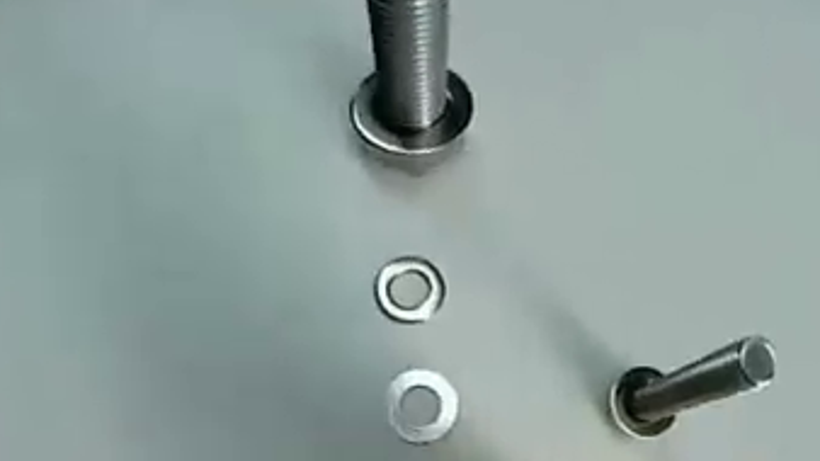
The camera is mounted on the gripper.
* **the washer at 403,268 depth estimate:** 14.2 cm
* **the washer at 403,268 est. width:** 1.9 cm
